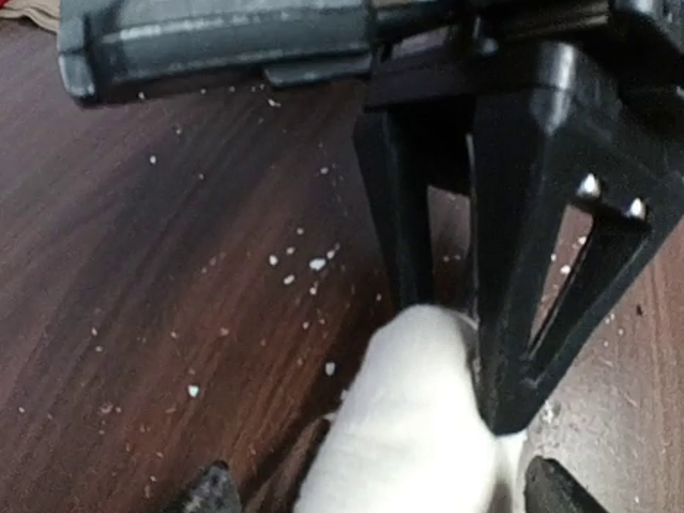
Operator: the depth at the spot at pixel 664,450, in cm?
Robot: 12.9 cm.
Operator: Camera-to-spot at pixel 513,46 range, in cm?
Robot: 9.0 cm.
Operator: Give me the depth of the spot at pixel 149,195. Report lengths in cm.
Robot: 18.7 cm.
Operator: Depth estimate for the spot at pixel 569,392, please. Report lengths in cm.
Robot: 14.4 cm.
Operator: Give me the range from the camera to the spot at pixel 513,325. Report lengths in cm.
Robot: 9.4 cm.
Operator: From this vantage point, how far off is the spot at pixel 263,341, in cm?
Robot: 15.1 cm.
